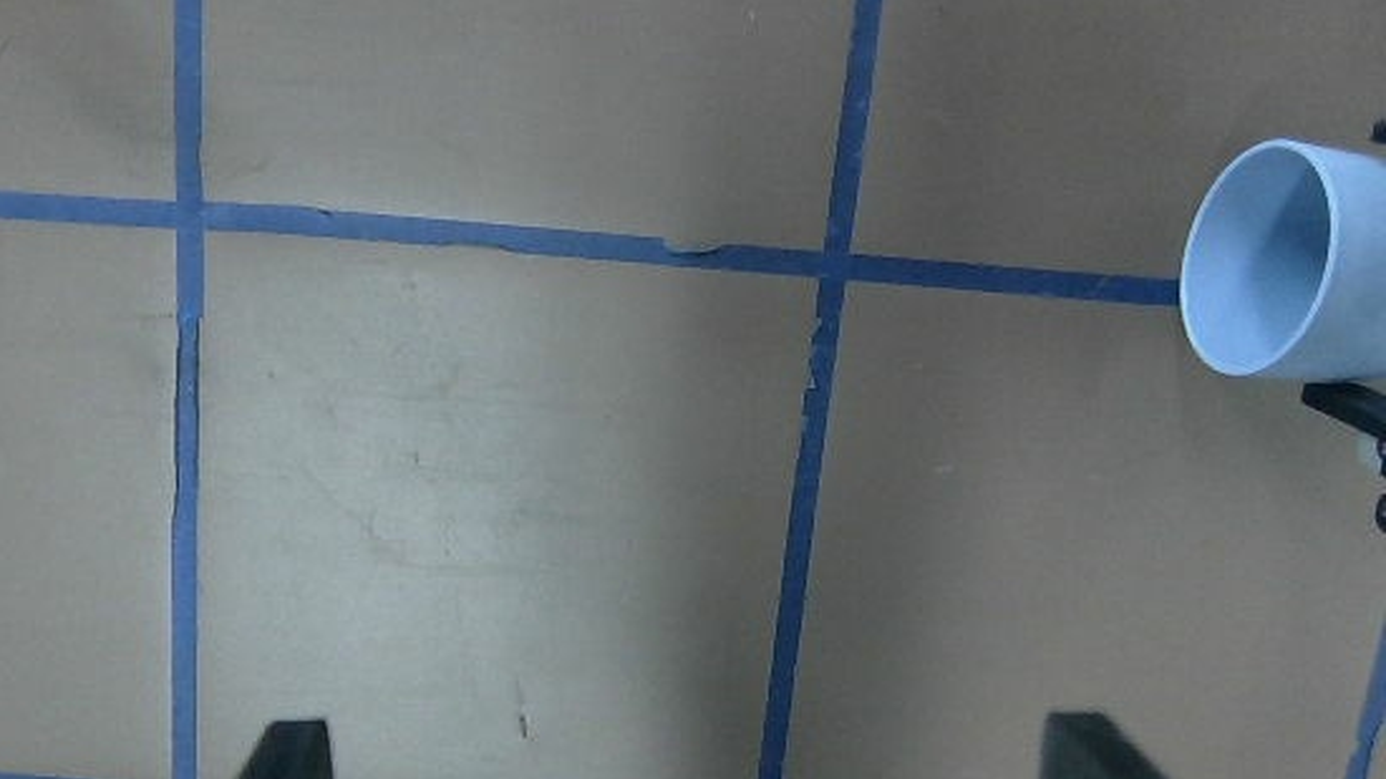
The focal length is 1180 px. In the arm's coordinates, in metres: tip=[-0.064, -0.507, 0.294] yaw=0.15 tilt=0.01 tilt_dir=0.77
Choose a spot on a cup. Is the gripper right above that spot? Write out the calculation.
Cup: pixel (1281, 283)
Spot straight below the gripper: (639, 402)
Error right in the picture ~ 0.230 m
Error up in the picture ~ 0.043 m
Picture right, in the arm's axes = (cos(yaw), sin(yaw)) = (cos(0.15), sin(0.15)) = (0.989, 0.149)
Picture up, in the arm's axes = (-sin(yaw), cos(yaw)) = (-0.149, 0.989)
Move = error right * picture right + error up * picture up = 0.230 * (0.989, 0.149) + 0.043 * (-0.149, 0.989) = (0.221, 0.077) m
Goal = tip + move = (-0.064, -0.507) + (0.221, 0.077) = (0.157, -0.430) m
Length of the move = sqrt(0.221**2 + 0.077**2) = 0.234 m
Lined up (within 0.02 m)? 0.234 >= 0.02, so no
